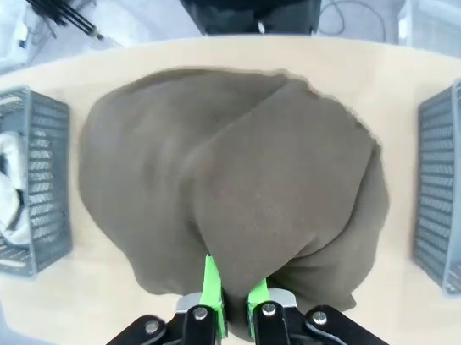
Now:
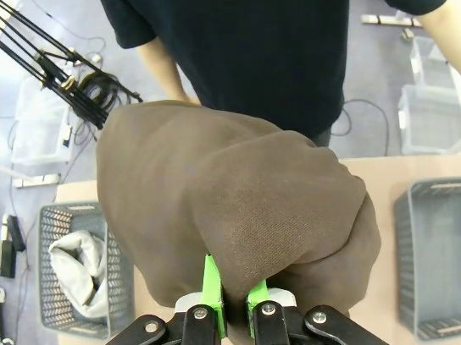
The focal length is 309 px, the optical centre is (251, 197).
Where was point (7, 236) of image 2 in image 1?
out of view
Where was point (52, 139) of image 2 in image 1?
[7, 41]
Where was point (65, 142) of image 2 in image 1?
[22, 42]
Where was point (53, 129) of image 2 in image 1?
[8, 30]
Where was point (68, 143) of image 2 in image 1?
[25, 43]
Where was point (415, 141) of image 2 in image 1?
hidden
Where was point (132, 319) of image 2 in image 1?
[69, 243]
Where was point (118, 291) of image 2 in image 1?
[48, 207]
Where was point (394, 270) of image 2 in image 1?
[412, 192]
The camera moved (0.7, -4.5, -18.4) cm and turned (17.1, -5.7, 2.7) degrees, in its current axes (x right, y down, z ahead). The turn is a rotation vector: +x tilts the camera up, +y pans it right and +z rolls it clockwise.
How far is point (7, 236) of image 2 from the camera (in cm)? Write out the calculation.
Match in image 1: out of view, so can't triangulate
Depth by eye ≈ 174.6 cm
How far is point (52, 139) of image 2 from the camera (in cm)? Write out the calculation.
Match in image 1: (7, 41)
Lens distortion: too large to triangulate
Depth by eye ≈ 183.6 cm
